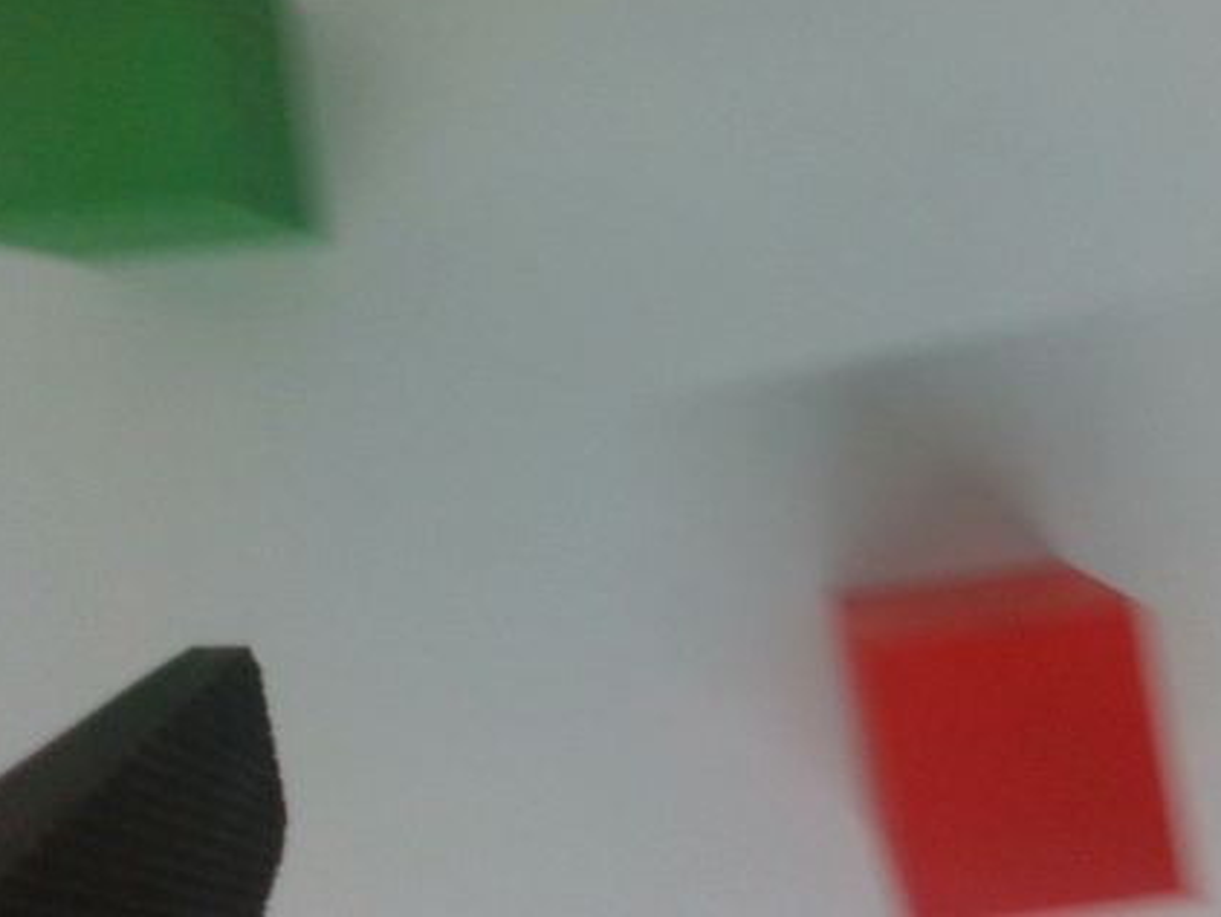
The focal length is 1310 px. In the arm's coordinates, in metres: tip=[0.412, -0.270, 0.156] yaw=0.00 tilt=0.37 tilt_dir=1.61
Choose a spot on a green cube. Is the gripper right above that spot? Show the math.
Green cube: pixel (102, 24)
Where the gripper would land: (768, 534)
Error right in the picture ≈ -0.101 m
Error up in the picture ≈ 0.092 m
Picture right, in the arm's axes = (cos(yaw), sin(yaw)) = (cos(0.00), sin(0.00)) = (1.000, 0.000)
Picture up, in the arm's axes = (-sin(yaw), cos(yaw)) = (0.000, 1.000)
Move = error right × picture right + error up × picture up = -0.101 × (1.000, 0.000) + 0.092 × (0.000, 1.000) = (-0.101, 0.092) m
Goal = tip + move = (0.412, -0.270) + (-0.101, 0.092) = (0.311, -0.178) m
Length of the move = √((-0.101)² + 0.092²) = 0.137 m
Lined up (within 0.02 m)? 0.137 ≥ 0.02, so no
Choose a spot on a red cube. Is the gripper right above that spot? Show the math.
Red cube: pixel (996, 658)
Where the gripper would land: (768, 534)
Error right in the picture ≈ 0.036 m
Error up in the picture ≈ -0.015 m
Picture right, in the arm's axes = (cos(yaw), sin(yaw)) = (cos(0.00), sin(0.00)) = (1.000, 0.000)
Picture up, in the arm's axes = (-sin(yaw), cos(yaw)) = (0.000, 1.000)
Move = error right × picture right + error up × picture up = 0.036 × (1.000, 0.000) + (-0.015) × (0.000, 1.000) = (0.036, -0.015) m
Goal = tip + move = (0.412, -0.270) + (0.036, -0.015) = (0.448, -0.285) m
Length of the move = √(0.036² + (-0.015)²) = 0.039 m
Lined up (within 0.02 m)? 0.039 ≥ 0.02, so no
